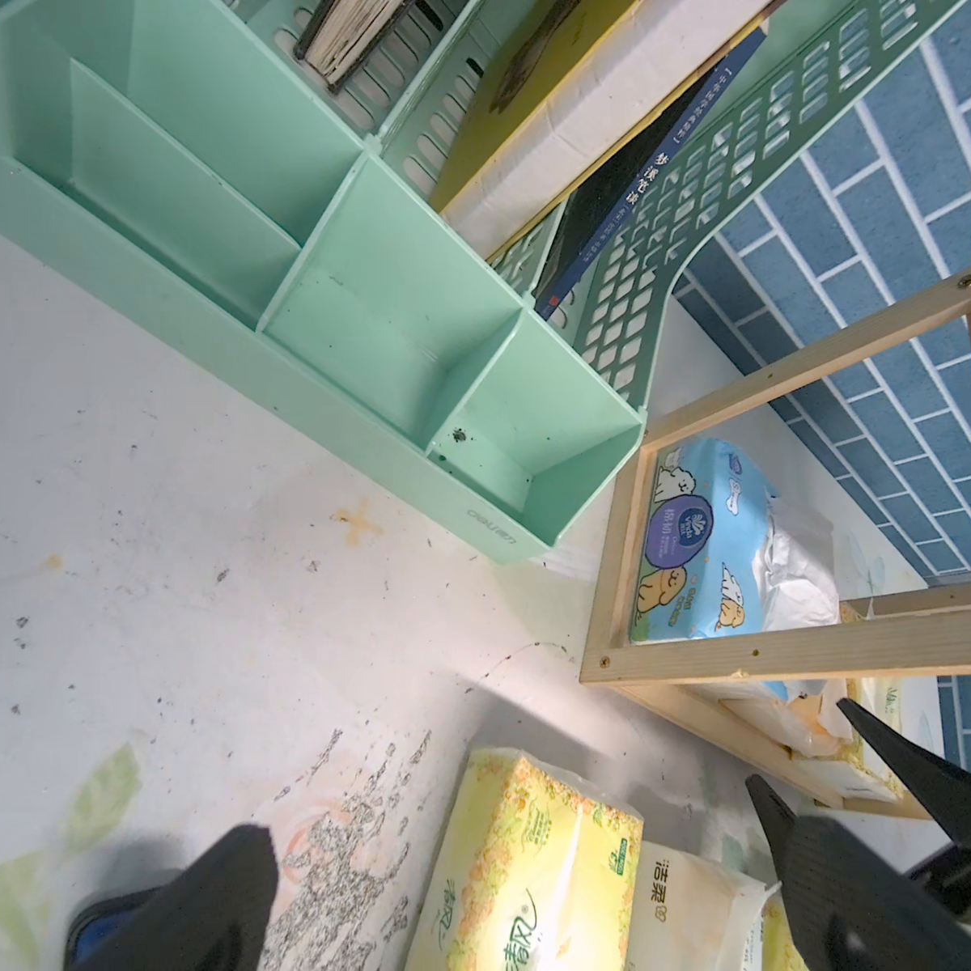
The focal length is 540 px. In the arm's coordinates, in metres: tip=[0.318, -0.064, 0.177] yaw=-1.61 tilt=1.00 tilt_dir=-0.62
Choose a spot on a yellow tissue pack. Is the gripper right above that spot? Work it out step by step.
Yellow tissue pack: at (529, 898)
Where the gripper would land: (256, 761)
Offset right in the image ≈ 0.103 m
Offset up in the image ≈ -0.054 m
Image right, in the arm's axes = (cos(yaw), sin(yaw)) = (cos(-1.61), sin(-1.61)) = (-0.039, -0.999)
Image up, in the arm's axes = (-sin(yaw), cos(yaw)) = (0.999, -0.039)
Move = offset right × image right + offset up × image up = 0.103 × (-0.039, -0.999) + (-0.054) × (0.999, -0.039) = (-0.058, -0.101) m
New position = tip + move = (0.318, -0.064) + (-0.058, -0.101) = (0.260, -0.165) m
Length of the move = √((-0.058)² + (-0.101)²) = 0.116 m
Lined up (within 0.02 m)? 0.116 ≥ 0.02, so no
